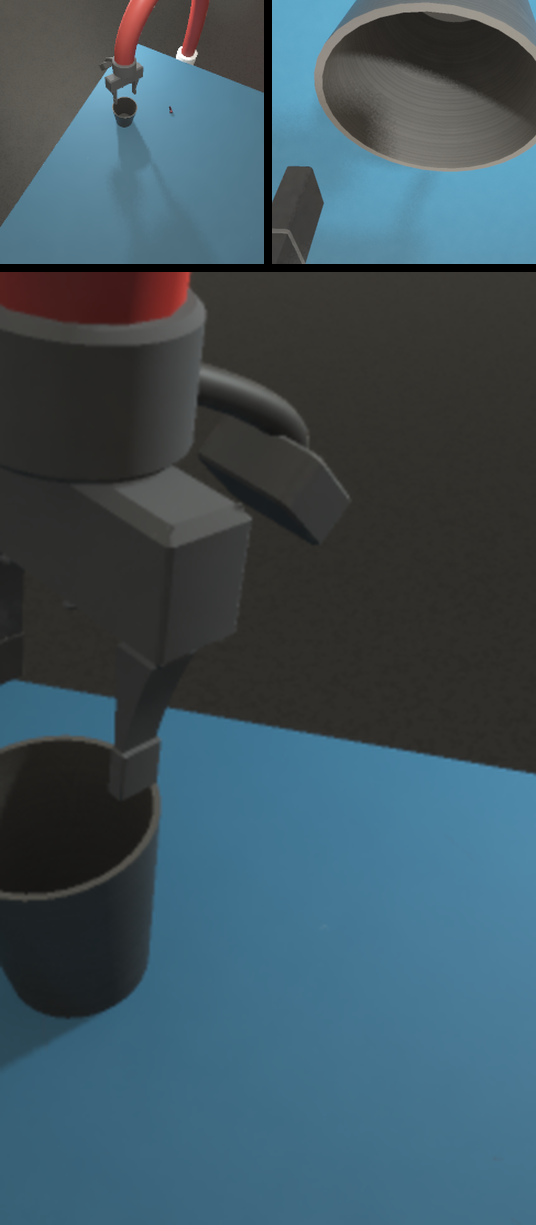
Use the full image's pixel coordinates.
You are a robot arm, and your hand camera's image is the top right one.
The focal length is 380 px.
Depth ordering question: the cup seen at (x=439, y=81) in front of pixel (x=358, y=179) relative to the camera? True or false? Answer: True.
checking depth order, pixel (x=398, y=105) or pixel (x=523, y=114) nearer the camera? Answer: Pixel (x=523, y=114) is closer to the camera.
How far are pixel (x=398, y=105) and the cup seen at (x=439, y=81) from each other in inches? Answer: About 1.1 inches apart.
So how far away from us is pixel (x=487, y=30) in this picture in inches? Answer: Its depth is about 8.2 inches.
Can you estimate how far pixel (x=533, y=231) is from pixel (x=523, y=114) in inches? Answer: Just about 12.8 inches.
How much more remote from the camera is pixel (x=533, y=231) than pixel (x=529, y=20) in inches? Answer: Pixel (x=533, y=231) is 12.4 inches farther back.
